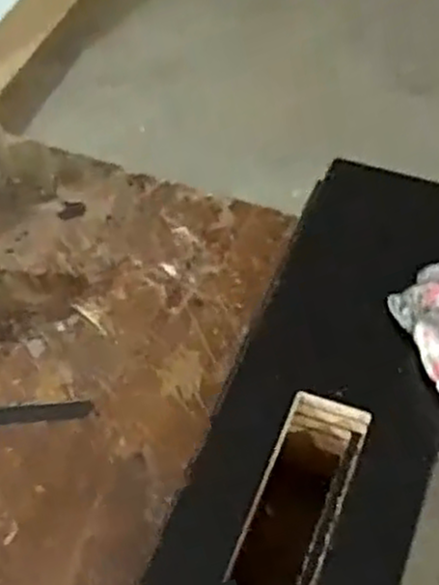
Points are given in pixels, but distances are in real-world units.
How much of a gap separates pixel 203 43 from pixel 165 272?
1837 millimetres

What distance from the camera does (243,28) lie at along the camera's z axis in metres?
2.43

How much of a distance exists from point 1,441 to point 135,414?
107mm

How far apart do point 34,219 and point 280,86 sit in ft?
6.05

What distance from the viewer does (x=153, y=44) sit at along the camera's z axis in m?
2.35

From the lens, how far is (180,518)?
1.589 feet

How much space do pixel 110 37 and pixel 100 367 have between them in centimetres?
183.0

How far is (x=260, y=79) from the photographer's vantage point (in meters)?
2.46

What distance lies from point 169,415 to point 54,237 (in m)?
0.22

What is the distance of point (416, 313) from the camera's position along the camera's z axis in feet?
1.73

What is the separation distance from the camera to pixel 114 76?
7.603 feet

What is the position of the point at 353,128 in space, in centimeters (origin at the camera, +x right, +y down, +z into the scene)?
(41.6, -49.8, 252.7)

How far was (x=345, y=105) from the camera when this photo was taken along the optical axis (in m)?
2.50

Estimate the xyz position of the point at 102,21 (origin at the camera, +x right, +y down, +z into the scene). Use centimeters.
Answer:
(-32.6, -73.7, 226.7)

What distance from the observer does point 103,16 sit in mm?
2266

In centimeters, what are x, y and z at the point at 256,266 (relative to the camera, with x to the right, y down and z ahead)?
(3.3, -2.1, 71.0)

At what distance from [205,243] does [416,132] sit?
6.410ft

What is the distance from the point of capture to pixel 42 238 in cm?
72.9
